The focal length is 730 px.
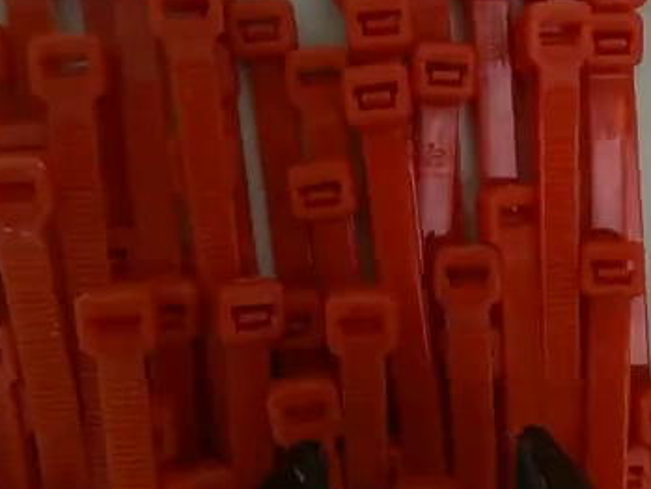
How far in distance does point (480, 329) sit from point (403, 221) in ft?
0.063

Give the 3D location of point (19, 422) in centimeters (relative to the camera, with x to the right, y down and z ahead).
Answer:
(-4.1, 2.4, 10.7)

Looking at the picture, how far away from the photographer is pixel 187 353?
0.104m

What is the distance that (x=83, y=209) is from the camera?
101 millimetres

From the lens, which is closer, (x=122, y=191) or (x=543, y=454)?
(x=543, y=454)

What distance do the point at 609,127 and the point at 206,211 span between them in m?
0.059

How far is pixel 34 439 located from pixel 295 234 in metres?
0.046

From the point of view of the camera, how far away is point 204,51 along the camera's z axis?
0.099 m

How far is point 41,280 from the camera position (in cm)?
9.8

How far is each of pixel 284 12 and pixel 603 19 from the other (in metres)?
0.045

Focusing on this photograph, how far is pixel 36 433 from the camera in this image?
106mm

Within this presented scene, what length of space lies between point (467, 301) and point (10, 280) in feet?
0.197

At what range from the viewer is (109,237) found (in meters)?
0.103

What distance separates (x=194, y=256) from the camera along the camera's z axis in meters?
0.104

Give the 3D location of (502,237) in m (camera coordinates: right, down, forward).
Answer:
(0.025, -0.001, 0.103)

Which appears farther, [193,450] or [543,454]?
[193,450]

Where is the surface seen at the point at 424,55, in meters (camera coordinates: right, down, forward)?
(0.014, -0.026, 0.100)

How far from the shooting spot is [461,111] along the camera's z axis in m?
0.105

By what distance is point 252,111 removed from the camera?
0.108 metres
